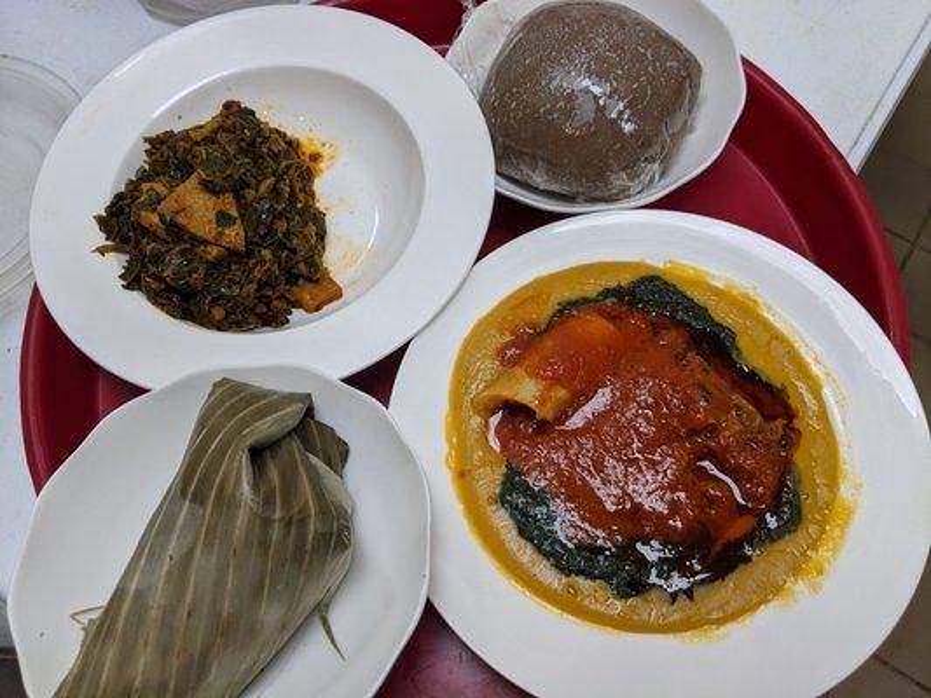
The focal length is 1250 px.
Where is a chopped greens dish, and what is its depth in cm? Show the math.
Position in the image: (222, 225)
Edge pixels: (140, 168), (332, 301)
Size in the image = √((332 - 140)² + (301 - 168)²) = 234 px
Real size ≈ 10.6 cm
Depth = focal length × real size / size in the image = 1250 × 10.6 / 234 = 56.6 cm
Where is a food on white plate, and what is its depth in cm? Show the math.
Position in the image: (643, 447)
Edge pixels: (462, 346), (832, 552)
Size in the image = √((832 - 462)² + (552 - 346)²) = 423 px
Real size ≈ 18.2 cm
Depth = focal length × real size / size in the image = 1250 × 18.2 / 423 = 53.8 cm
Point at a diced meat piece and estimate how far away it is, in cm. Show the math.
Position in the image: (205, 213)
Edge pixels: (172, 192), (245, 239)
Size in the image = √((245 - 172)² + (239 - 192)²) = 87 px
Real size ≈ 3.8 cm
Depth = focal length × real size / size in the image = 1250 × 3.8 / 87 = 54.6 cm
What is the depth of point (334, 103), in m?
0.614
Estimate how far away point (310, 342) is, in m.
0.543
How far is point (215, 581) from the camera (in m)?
0.478
